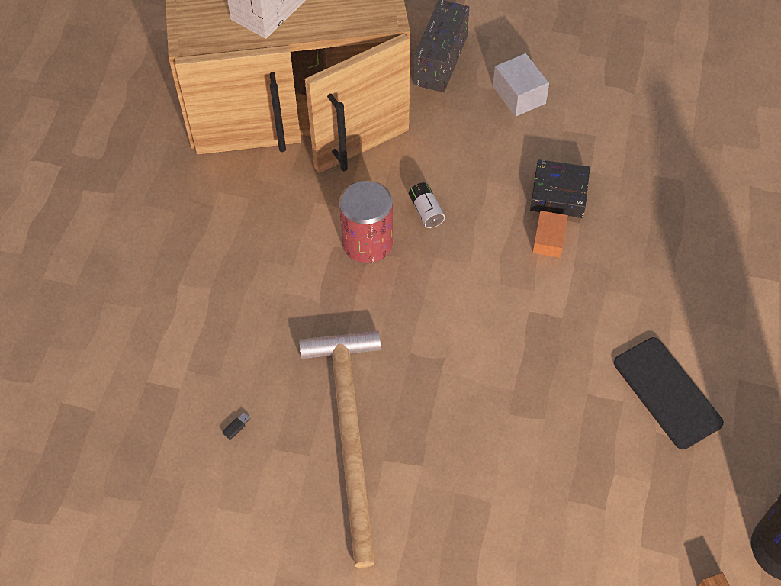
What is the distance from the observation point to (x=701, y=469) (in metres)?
1.518

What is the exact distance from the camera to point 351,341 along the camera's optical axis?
1.590m

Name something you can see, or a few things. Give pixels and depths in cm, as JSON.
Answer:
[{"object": "battery", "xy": [426, 205], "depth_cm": 169.7}, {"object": "hammer", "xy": [349, 429], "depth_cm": 152.3}]

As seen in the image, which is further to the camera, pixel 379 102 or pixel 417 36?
pixel 417 36

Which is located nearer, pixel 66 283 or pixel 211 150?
pixel 66 283

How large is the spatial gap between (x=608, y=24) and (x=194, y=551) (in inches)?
42.54

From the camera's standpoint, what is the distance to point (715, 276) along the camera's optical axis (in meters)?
1.669

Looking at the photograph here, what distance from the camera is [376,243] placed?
64.50 inches

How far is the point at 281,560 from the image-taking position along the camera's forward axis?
57.50 inches

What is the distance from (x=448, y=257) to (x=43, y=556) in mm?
685

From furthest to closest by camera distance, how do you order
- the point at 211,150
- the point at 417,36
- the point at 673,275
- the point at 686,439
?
the point at 417,36
the point at 211,150
the point at 673,275
the point at 686,439

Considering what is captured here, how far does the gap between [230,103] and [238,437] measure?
0.493 meters

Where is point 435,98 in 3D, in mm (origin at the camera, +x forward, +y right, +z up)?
(1842, 72, 308)

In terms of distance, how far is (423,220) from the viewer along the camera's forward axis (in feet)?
5.569

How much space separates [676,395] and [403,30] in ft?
2.072

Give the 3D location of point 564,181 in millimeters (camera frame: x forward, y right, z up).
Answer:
(1720, 257, 166)

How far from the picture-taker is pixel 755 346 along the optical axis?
5.284 feet

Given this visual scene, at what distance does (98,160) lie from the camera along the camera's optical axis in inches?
70.24
